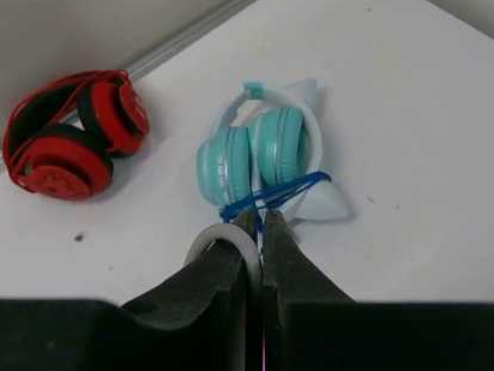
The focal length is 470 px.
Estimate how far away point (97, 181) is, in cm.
49.2
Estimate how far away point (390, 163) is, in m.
0.506
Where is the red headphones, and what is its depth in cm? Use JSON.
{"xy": [53, 159], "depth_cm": 46.9}
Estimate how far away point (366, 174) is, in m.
0.503
